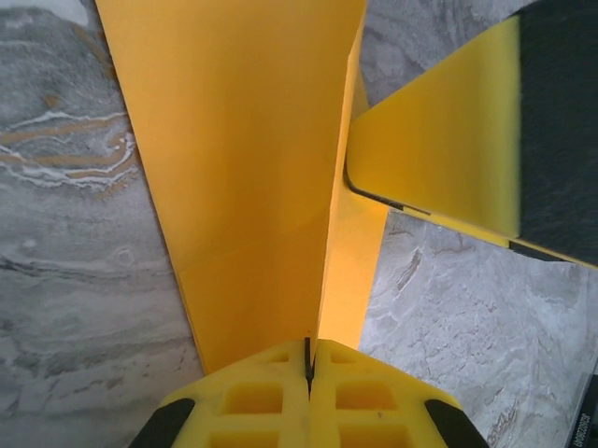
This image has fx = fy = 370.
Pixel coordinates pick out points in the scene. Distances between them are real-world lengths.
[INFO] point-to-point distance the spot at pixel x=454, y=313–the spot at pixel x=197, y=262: 13.9 centimeters
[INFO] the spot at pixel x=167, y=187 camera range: 8.6 centimeters
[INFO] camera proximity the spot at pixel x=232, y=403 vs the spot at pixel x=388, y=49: the spot at pixel x=232, y=403
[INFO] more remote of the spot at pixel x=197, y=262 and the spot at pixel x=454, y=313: the spot at pixel x=454, y=313
